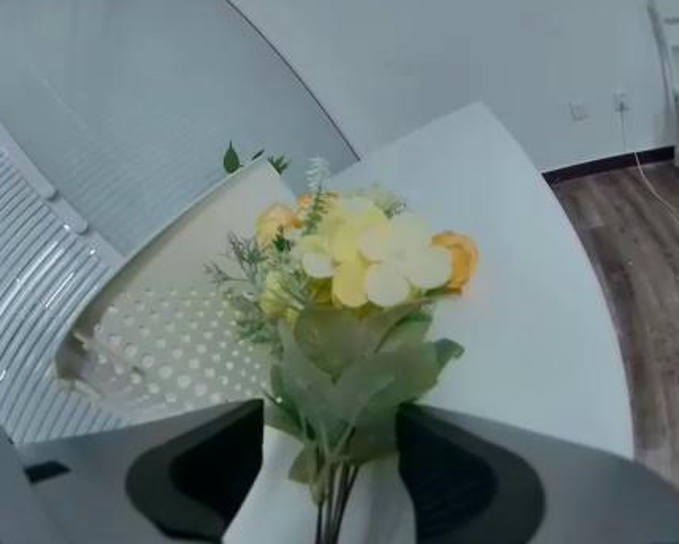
Operator: Is the point at (195, 88) more than 30 cm from where the picture was taken?
Robot: Yes
Operator: What's the camera depth reading for the blooms at (368, 252) (cm)?
Robot: 7.7
Operator: How far off is the point at (211, 218) from whoever took this picture (cm)?
Robot: 19.1
